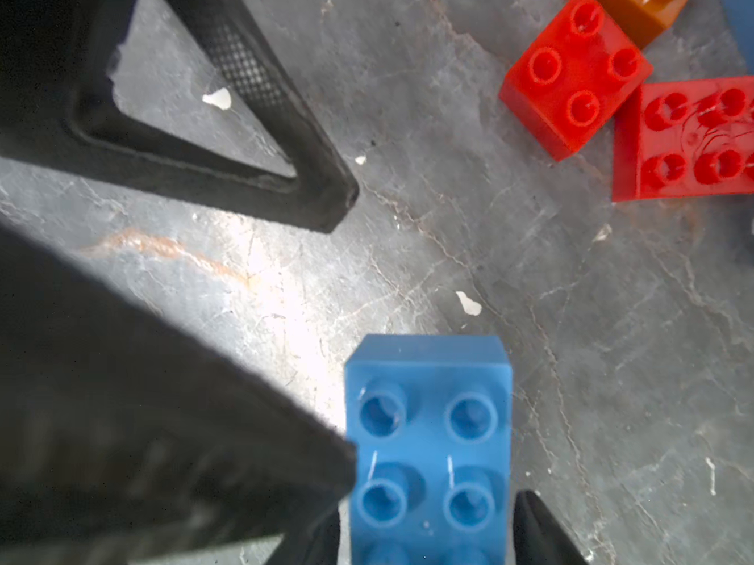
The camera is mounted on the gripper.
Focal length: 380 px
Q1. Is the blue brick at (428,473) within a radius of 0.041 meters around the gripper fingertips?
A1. yes

